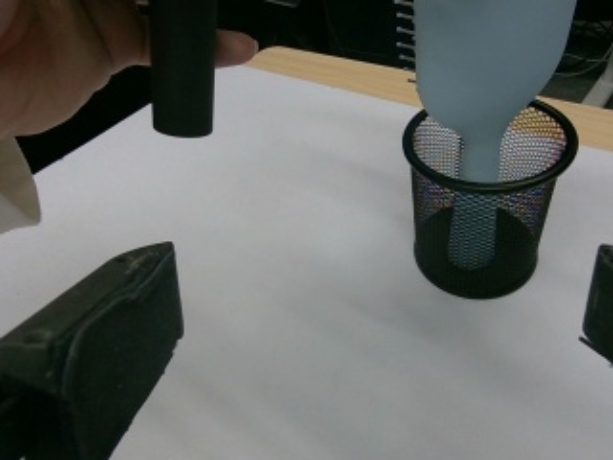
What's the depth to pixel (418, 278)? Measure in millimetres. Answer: 281 mm.
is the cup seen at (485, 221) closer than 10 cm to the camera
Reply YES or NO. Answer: NO.
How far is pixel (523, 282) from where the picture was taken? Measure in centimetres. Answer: 25.8 cm.
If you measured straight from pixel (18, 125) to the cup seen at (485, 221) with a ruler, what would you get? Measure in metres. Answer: 0.205 m.
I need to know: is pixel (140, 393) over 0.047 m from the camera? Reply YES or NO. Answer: YES.
